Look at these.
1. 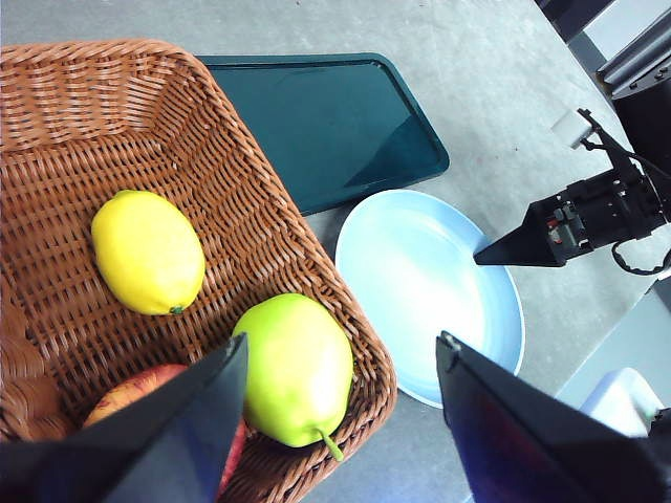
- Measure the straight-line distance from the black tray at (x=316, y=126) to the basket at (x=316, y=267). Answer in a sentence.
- The direct distance between the black tray at (x=316, y=126) and the basket at (x=316, y=267) works out to 19 centimetres.
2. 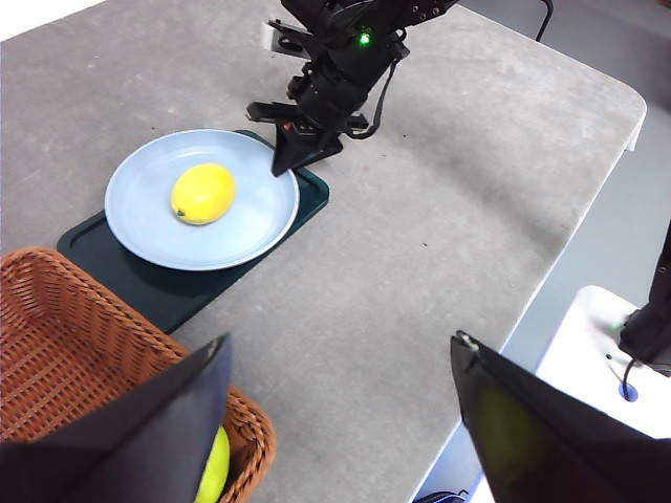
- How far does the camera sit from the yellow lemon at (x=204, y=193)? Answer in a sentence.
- The camera sees the yellow lemon at (x=204, y=193) at a depth of 49 centimetres.
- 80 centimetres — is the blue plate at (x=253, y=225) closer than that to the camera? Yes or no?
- yes
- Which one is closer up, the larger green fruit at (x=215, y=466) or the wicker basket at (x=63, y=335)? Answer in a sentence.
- Of the larger green fruit at (x=215, y=466) and the wicker basket at (x=63, y=335), the camera is closer to the larger green fruit.
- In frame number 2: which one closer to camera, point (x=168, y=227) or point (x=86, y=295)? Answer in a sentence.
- In the comparison between point (x=168, y=227) and point (x=86, y=295), the closer to the camera is point (x=86, y=295).
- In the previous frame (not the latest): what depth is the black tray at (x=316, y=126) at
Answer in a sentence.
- The distance between the lens and the black tray at (x=316, y=126) is 45 centimetres.
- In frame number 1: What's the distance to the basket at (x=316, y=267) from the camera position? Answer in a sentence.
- The basket at (x=316, y=267) has a depth from the camera of 31 centimetres.
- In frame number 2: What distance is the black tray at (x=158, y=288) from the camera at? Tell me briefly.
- The depth of the black tray at (x=158, y=288) is 47 centimetres.
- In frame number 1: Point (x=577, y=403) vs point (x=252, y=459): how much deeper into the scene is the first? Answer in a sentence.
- The front-to-back separation from point (x=252, y=459) back to point (x=577, y=403) is 41 centimetres.
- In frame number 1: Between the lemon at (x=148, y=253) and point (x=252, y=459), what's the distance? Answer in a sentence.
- In the real scene, the lemon at (x=148, y=253) and point (x=252, y=459) are separated by 21 centimetres, point to point.
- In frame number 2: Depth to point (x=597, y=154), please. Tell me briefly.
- Measured from the camera, point (x=597, y=154) is 67 centimetres away.
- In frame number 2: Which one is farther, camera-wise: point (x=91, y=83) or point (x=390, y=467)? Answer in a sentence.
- Of point (x=91, y=83) and point (x=390, y=467), the more remote from the camera is point (x=91, y=83).
